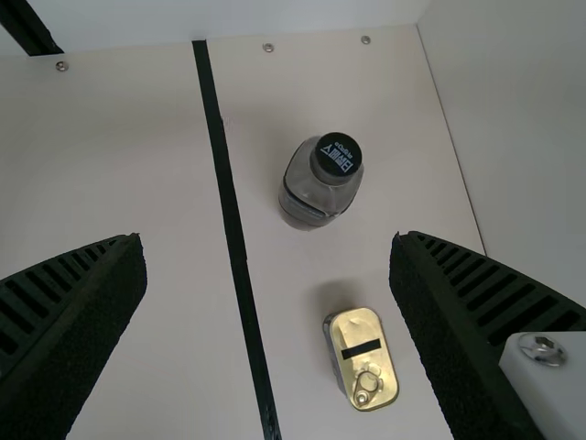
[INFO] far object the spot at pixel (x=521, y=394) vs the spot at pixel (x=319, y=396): The spot at pixel (x=319, y=396)
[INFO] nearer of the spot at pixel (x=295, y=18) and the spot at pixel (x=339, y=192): The spot at pixel (x=339, y=192)
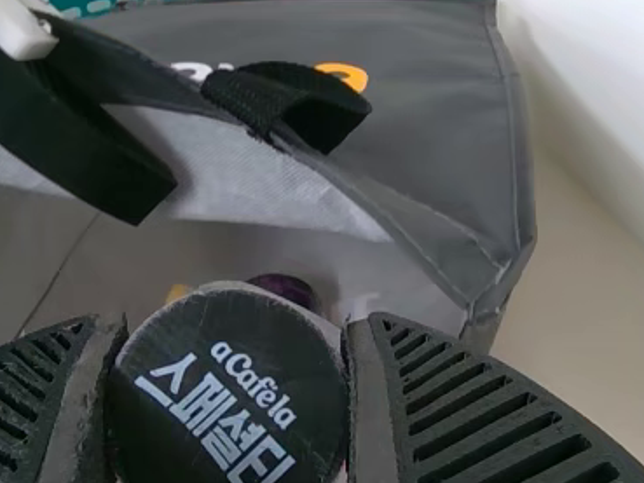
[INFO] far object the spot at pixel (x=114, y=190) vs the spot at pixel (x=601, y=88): The spot at pixel (x=601, y=88)
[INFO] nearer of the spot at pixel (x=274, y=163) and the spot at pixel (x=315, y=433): The spot at pixel (x=315, y=433)
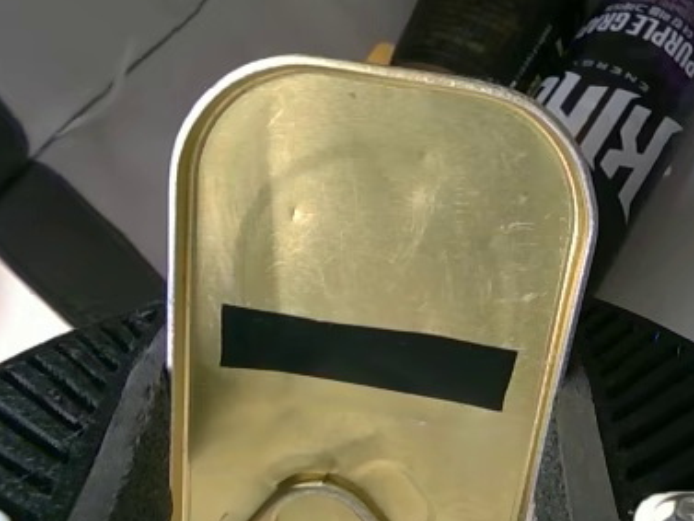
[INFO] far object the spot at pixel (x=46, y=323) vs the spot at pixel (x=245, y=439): The spot at pixel (x=46, y=323)
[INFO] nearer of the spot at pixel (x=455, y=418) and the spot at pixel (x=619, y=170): The spot at pixel (x=455, y=418)
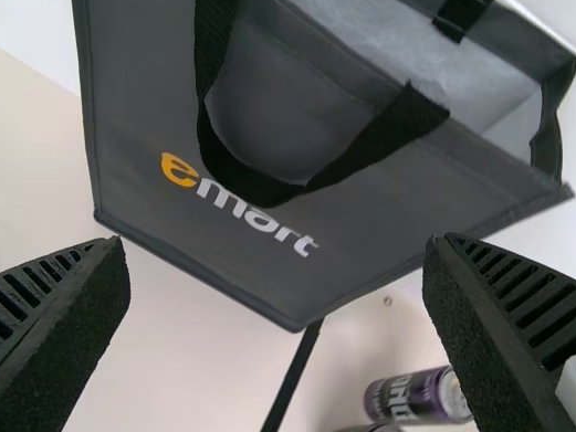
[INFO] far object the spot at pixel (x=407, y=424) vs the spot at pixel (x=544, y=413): The spot at pixel (x=407, y=424)
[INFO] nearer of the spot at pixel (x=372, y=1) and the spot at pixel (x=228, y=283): The spot at pixel (x=372, y=1)
